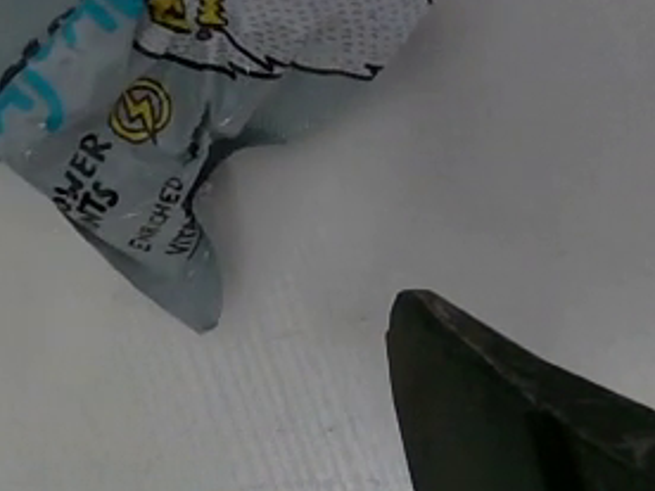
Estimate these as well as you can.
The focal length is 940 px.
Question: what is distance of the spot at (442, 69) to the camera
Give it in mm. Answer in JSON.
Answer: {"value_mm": 173}

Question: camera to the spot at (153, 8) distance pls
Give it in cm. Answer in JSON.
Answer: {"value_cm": 16.3}

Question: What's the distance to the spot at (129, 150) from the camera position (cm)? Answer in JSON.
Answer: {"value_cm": 16.7}

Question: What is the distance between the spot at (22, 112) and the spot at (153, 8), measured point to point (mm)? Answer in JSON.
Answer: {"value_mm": 30}

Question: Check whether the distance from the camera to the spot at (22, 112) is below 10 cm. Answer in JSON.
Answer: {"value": false}

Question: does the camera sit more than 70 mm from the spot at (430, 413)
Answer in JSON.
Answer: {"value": true}

